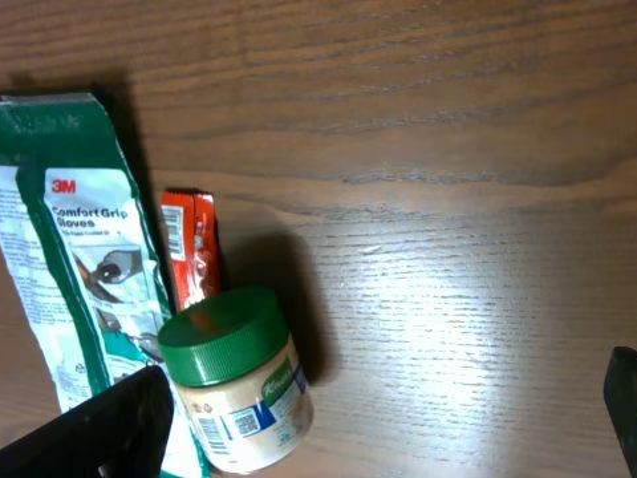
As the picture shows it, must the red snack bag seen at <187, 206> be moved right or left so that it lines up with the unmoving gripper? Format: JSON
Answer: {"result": "right"}
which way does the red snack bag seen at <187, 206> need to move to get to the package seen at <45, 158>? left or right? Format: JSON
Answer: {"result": "left"}
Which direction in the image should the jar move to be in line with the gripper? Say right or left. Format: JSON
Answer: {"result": "right"}
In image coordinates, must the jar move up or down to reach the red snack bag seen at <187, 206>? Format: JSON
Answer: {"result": "up"}
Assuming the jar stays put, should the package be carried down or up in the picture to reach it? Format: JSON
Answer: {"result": "down"}
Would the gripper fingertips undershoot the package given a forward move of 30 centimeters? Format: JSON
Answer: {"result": false}
